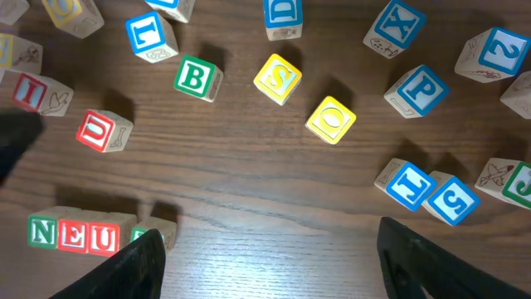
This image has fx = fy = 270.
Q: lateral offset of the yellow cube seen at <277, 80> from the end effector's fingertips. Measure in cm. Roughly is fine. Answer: Right by 1cm.
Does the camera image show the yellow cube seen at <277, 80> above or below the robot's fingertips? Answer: Above.
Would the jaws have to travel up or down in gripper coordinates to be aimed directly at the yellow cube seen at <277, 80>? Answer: Up.
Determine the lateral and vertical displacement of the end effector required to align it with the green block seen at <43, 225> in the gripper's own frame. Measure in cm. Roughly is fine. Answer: Left by 20cm / down by 10cm.
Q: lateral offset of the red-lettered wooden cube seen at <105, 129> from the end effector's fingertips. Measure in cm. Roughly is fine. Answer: Left by 14cm.
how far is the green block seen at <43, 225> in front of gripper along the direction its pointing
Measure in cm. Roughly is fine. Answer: 12cm.
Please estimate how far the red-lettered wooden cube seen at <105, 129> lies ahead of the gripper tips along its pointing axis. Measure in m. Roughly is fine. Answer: 0.15m.
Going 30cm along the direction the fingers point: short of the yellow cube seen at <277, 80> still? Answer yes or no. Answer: No.
